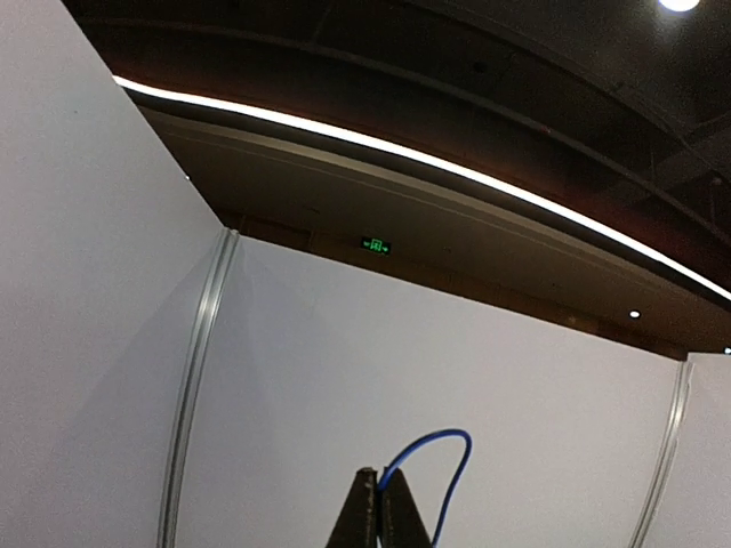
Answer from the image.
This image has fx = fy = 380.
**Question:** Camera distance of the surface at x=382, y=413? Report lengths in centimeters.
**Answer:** 70.7 cm

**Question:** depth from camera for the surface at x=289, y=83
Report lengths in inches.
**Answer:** 102.3 in

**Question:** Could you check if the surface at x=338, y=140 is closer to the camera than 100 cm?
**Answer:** No

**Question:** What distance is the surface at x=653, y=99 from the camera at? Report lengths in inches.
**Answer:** 65.9 in

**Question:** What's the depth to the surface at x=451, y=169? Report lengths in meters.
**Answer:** 2.275 m

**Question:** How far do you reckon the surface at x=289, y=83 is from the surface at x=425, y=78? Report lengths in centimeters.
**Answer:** 124.7 cm

